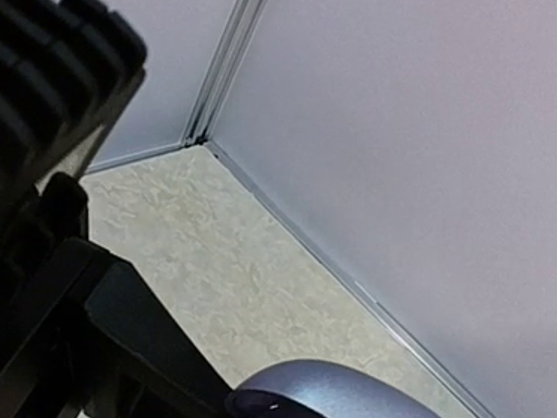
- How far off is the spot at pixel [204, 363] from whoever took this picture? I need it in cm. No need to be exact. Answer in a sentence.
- Looking through the camera, the spot at pixel [204, 363] is about 12 cm away.
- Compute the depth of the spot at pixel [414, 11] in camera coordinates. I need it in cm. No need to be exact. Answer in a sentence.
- The spot at pixel [414, 11] sits 58 cm from the camera.
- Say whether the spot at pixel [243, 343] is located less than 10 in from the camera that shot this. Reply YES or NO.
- NO
